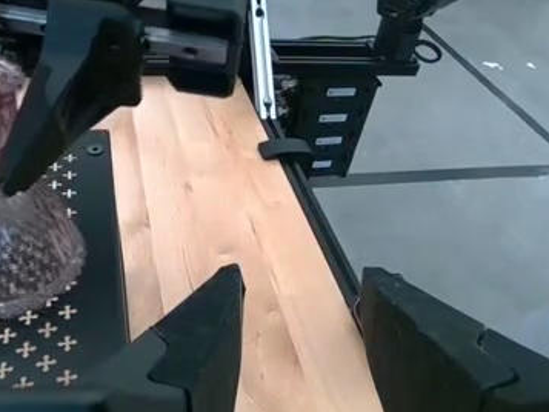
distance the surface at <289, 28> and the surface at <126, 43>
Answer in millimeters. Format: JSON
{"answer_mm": 2827}
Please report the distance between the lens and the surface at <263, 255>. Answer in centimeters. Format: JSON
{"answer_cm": 44.4}
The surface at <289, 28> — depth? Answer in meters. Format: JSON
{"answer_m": 2.844}
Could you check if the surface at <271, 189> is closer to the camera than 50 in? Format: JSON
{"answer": true}
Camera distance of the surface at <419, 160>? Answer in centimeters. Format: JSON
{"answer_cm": 205.2}
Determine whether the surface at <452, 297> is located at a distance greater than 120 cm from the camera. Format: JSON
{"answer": true}
